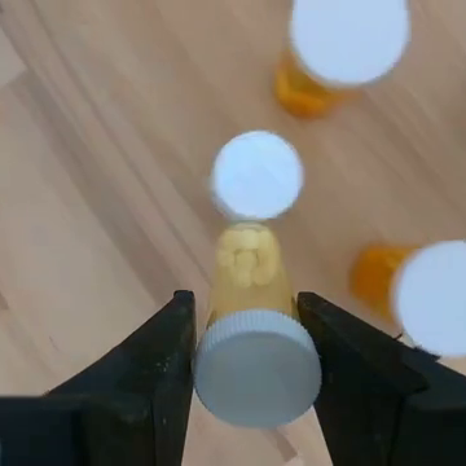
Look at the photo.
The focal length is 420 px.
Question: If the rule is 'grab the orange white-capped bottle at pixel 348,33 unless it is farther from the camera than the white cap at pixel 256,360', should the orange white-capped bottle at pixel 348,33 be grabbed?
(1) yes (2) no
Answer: (2)

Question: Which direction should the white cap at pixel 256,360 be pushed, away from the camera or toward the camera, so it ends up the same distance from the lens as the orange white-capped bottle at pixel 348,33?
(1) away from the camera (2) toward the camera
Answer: (1)

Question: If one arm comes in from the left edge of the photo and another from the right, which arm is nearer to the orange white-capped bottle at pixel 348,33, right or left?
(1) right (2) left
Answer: (1)

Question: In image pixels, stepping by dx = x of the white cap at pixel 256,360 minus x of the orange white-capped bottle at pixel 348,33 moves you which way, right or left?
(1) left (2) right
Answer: (1)

